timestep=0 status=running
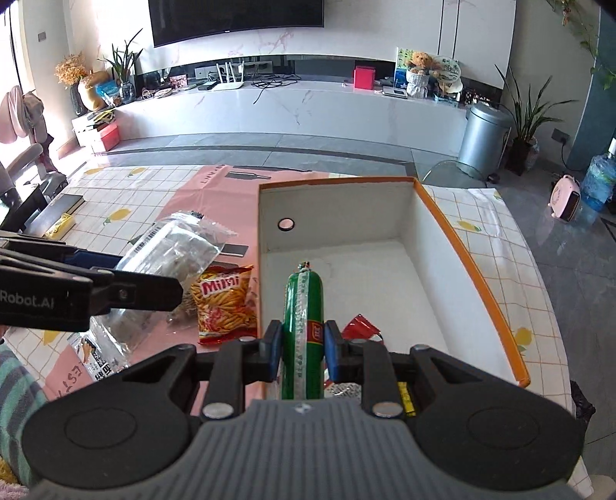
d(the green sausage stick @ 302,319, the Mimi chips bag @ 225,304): 20cm.
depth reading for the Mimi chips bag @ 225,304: 31cm.
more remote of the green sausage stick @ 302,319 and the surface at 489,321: The surface at 489,321.
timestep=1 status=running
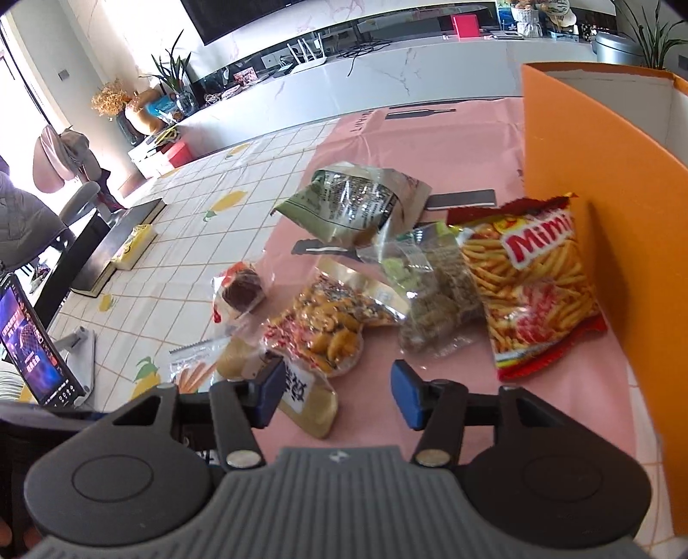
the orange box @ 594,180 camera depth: 13cm.
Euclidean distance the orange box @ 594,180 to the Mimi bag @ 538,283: 7cm.
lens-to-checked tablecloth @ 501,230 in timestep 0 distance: 47cm.
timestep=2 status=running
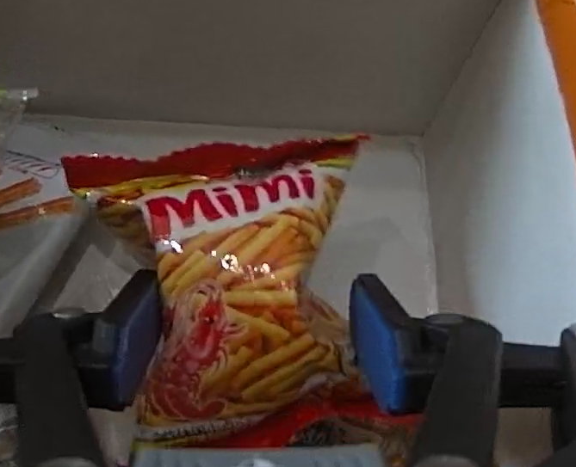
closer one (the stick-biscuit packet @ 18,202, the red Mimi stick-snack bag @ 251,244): The red Mimi stick-snack bag.
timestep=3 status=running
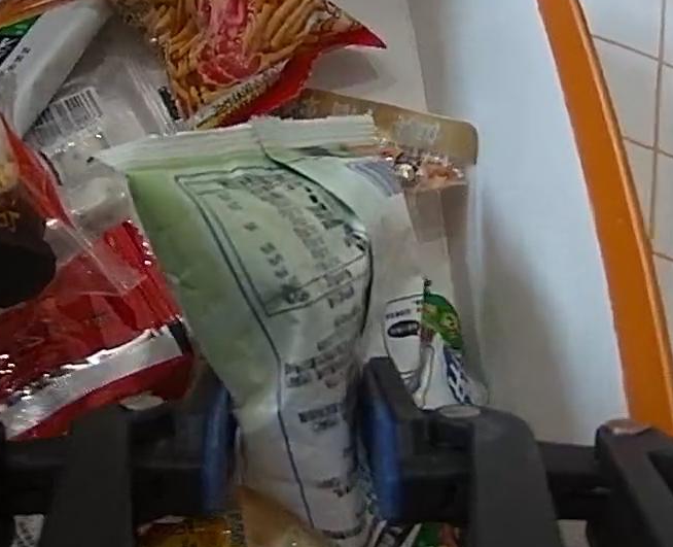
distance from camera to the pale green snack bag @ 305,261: 12cm.
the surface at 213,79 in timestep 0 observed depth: 167cm.
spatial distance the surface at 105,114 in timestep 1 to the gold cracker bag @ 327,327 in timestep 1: 275cm.
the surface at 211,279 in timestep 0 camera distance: 32cm.
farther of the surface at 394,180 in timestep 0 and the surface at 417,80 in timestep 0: The surface at 417,80 in timestep 0.
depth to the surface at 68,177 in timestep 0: 159cm.
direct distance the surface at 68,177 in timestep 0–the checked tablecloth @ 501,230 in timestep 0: 253cm.
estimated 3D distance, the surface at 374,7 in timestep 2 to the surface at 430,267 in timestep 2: 9cm.
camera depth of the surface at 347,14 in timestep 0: 123cm.
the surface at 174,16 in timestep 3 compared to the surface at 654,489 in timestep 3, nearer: The surface at 654,489 in timestep 3.
